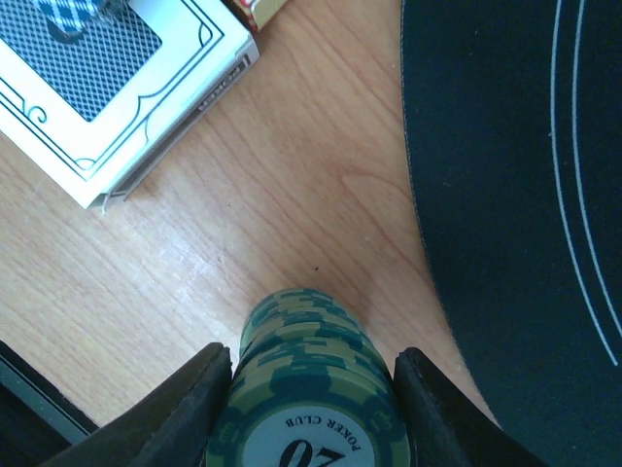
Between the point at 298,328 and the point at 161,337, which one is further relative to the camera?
the point at 161,337

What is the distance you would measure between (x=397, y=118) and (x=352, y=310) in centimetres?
6.5

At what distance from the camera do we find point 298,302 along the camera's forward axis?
0.11m

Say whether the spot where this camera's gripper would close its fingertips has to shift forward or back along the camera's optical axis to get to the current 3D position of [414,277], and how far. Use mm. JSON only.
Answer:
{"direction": "forward", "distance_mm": 33}

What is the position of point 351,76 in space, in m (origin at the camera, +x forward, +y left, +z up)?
(0.116, -0.012, 0.048)

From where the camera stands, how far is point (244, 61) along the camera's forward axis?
0.11 metres

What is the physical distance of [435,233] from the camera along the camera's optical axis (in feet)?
0.41

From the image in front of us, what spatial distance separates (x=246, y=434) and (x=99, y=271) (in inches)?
3.29

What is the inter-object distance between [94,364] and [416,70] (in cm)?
14.5

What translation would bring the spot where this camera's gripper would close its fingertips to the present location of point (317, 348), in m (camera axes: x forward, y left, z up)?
(-0.016, 0.000, 0.010)

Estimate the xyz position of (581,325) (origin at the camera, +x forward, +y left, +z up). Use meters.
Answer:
(0.130, -0.093, -0.032)

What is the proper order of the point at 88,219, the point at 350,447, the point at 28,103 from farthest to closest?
1. the point at 88,219
2. the point at 28,103
3. the point at 350,447

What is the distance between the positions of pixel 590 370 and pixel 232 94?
153mm

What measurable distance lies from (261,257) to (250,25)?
0.07 m

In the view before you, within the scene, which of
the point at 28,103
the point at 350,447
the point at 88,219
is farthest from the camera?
the point at 88,219

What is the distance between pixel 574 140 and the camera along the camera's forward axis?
0.12 meters

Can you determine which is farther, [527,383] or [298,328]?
[527,383]

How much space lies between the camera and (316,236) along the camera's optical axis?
0.411 feet

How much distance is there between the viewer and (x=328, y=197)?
0.12 meters

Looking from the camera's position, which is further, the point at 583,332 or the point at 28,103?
the point at 583,332

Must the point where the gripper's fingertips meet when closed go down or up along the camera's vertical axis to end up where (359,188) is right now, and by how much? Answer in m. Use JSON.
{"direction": "up", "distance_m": 0.048}

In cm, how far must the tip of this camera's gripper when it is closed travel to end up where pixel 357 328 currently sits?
1.5

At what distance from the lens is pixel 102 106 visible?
9.7 cm

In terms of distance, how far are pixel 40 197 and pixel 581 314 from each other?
18.4 centimetres

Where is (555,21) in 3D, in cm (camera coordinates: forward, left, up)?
(11.2, -7.2, 6.3)

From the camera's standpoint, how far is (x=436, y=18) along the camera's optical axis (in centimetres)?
11.2

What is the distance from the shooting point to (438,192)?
12.1 cm
